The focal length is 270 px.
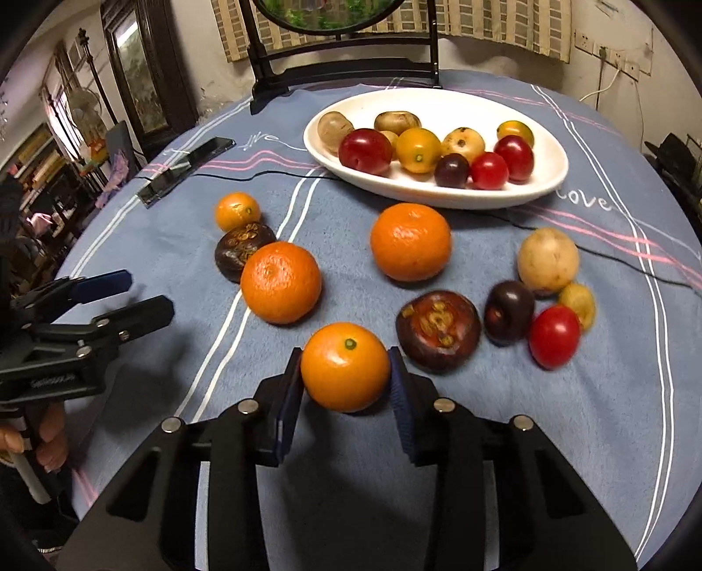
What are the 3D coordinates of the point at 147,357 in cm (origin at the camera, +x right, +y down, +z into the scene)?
(-14.0, 4.9, 14.7)

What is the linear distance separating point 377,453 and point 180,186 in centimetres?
35.3

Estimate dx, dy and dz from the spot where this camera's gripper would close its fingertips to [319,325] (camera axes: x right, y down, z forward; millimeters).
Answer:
(-17, -16, 17)

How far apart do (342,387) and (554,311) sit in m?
0.105

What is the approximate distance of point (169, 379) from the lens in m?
0.136

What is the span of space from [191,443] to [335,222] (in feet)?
0.521

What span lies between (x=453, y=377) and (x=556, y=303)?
0.269 feet

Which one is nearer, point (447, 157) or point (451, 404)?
point (451, 404)

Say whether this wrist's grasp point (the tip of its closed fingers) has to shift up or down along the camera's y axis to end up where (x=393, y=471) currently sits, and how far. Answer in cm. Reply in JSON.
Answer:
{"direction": "down", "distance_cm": 4.3}

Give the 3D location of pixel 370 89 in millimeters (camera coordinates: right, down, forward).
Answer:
(42, -353, 388)

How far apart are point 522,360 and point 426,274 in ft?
0.229

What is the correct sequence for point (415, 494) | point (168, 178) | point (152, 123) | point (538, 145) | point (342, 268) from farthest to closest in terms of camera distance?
point (152, 123) > point (168, 178) > point (538, 145) > point (342, 268) > point (415, 494)

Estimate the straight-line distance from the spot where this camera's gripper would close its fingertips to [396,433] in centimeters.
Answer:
4.2

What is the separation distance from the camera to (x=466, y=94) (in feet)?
0.844

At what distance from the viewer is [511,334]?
112mm

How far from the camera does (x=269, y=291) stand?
13.1 centimetres

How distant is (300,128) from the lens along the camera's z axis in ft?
1.024

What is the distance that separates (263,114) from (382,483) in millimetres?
521

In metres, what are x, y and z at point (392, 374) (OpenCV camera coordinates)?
(0.018, 0.034, 0.100)

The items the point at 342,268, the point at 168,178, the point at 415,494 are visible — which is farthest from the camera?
the point at 168,178

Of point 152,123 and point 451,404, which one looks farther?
point 152,123

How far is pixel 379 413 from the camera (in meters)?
0.113

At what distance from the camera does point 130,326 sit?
10.3cm

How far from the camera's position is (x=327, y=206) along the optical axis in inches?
7.61

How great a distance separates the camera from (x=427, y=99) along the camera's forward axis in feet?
0.904

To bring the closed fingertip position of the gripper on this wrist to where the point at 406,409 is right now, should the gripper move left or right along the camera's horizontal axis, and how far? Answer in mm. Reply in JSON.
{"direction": "right", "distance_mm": 18}
